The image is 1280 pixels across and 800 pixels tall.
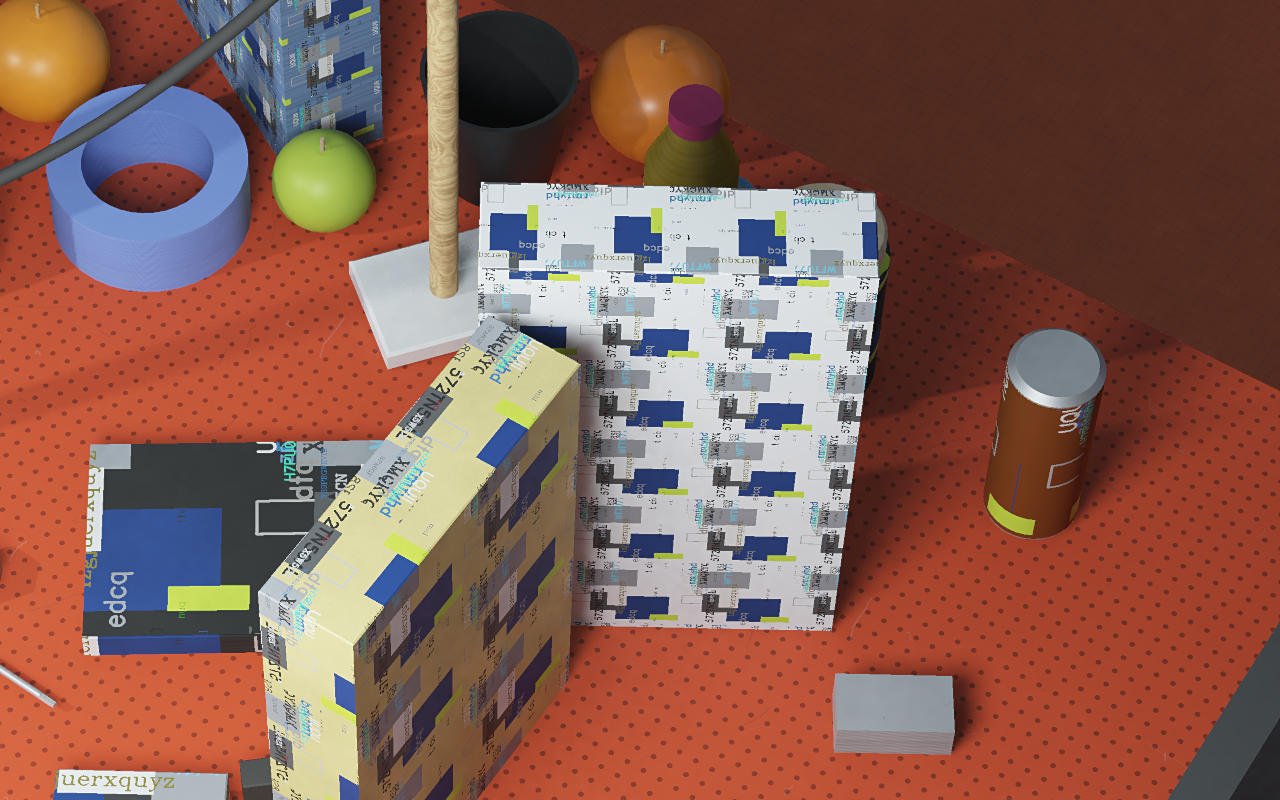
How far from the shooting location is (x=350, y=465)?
2.278 metres

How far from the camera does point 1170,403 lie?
234.4 centimetres

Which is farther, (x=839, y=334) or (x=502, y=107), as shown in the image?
(x=502, y=107)

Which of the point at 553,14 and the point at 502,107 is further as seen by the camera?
the point at 553,14

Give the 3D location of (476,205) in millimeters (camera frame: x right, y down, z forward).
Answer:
(-96, -114, 2410)

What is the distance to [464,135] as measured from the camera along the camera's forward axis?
2.342 m

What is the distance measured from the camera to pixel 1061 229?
3511mm

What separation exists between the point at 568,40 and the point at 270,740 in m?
0.628

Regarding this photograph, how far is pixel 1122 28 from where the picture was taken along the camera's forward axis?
364.6 centimetres

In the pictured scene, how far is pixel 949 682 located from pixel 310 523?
0.360m

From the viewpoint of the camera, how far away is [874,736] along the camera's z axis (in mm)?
2188

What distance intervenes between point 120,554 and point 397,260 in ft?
0.829

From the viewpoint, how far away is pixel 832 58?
361.4 cm

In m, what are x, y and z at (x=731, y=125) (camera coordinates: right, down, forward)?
(0.055, -0.164, 2.453)

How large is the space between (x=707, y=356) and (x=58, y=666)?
0.423m

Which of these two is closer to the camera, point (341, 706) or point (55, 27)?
point (341, 706)

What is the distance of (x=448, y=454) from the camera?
6.401 ft
